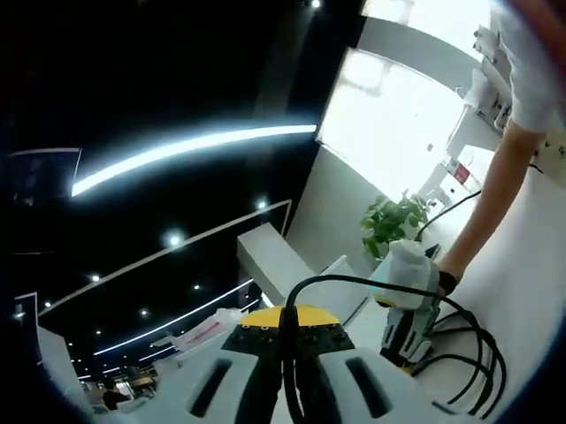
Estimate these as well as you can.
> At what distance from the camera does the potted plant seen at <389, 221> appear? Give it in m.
0.9 m
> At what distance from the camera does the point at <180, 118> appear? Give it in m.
1.6 m
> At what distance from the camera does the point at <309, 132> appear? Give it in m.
2.7 m
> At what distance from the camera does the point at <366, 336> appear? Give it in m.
0.4 m
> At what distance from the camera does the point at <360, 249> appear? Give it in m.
3.2 m
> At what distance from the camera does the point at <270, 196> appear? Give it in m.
3.5 m
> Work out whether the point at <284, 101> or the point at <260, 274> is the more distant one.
the point at <260, 274>
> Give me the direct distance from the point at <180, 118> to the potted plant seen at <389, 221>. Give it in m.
2.2 m
